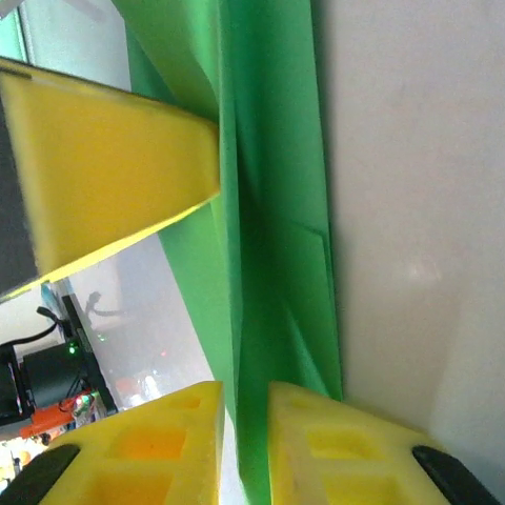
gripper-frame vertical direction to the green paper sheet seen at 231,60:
Up.
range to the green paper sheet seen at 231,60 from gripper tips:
0.073 m.
